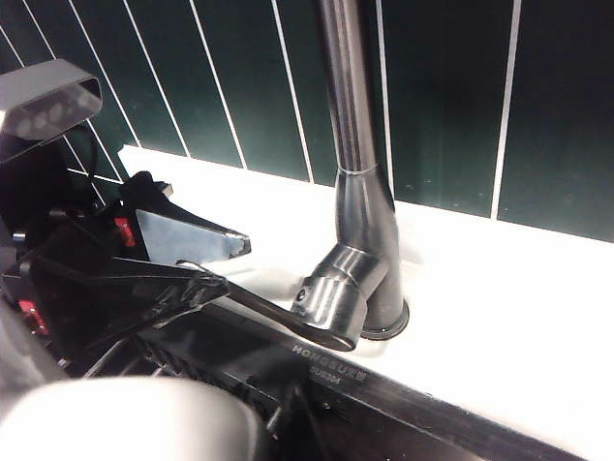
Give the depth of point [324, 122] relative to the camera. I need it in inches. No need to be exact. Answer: 13
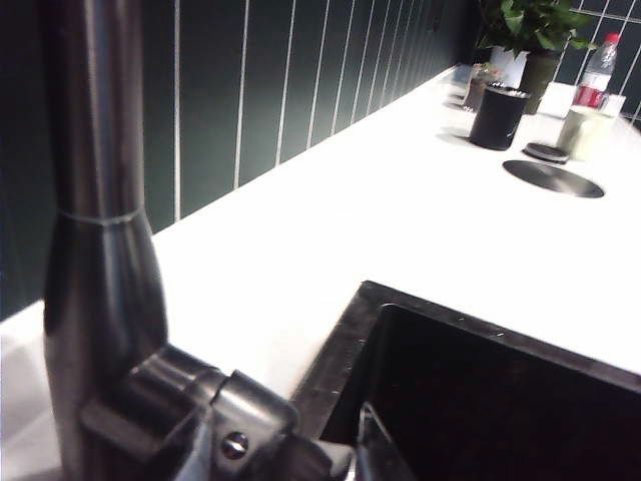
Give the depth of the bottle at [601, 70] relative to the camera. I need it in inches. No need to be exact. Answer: 41
